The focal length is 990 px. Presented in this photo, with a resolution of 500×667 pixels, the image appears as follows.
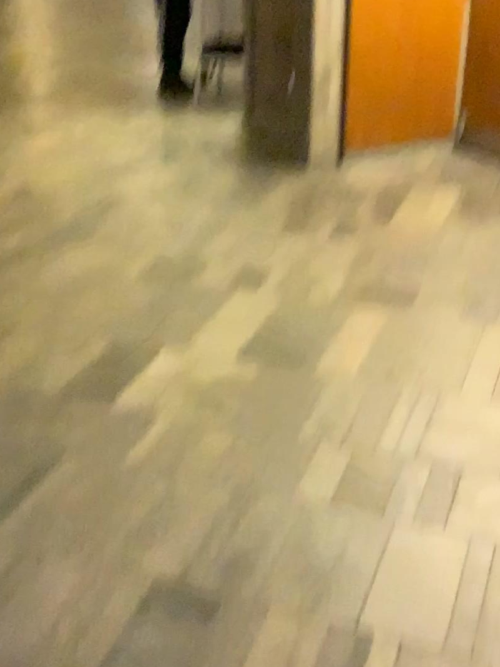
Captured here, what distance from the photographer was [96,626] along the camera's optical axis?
95.6 inches

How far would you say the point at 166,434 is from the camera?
3307mm

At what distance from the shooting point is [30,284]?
4.62m

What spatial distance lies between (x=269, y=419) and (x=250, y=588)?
912 millimetres

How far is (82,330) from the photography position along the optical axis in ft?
13.4

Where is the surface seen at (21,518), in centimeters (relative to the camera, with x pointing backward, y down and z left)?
(-286, 53, 66)

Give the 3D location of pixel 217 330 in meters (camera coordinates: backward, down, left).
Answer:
(-4.07, -0.01, 0.13)

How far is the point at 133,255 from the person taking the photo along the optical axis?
4.93m

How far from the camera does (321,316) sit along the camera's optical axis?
4206mm

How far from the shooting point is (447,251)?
4.98 meters

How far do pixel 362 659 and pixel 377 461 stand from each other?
90 centimetres

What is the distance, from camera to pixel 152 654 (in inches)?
91.8

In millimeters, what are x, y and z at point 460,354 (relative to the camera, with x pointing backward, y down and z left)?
(-3885, 81, -819)

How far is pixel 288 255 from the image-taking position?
4.87 meters
